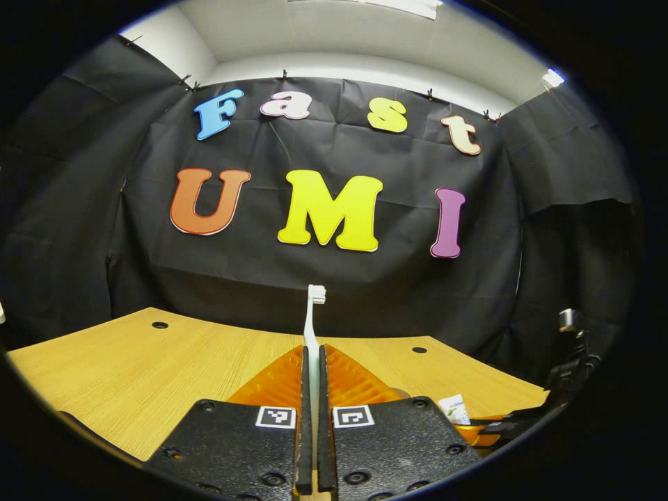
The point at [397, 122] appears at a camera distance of 83.6 centimeters.
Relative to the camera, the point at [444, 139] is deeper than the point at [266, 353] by 34.7 centimeters.
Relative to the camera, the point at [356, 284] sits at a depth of 71.9 centimeters.
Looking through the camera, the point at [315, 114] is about 80.0 centimeters away.
